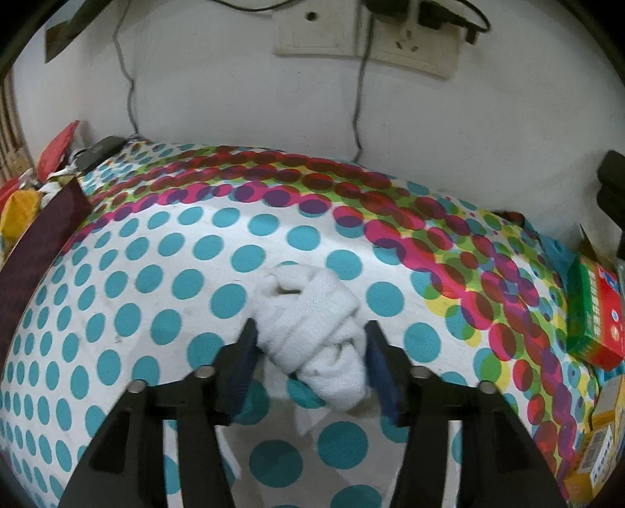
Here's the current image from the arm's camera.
Q: Camera distance of the white rolled sock at (312,331) (inches)? No need to be exact. Number only.
A: 4
Q: How far is the polka-dot cloth at (155,274) to the spot at pixel (399,225) (inches)? No need to be exact. Number only.
A: 7
Q: Find the depth of the spot at pixel (470,129). [inches] No need to be exact. Number only.
A: 6
Q: Need depth of the polka-dot cloth at (155,274) from the camera. [inches] No need to be exact. Number only.
A: 6
Q: From where this photo was taken, how far away is the spot at pixel (366,332) (inches)? No need to be exact. Number only.
A: 4
Q: For this image, is the spot at pixel (325,443) less than 8 in away from the camera?
A: yes
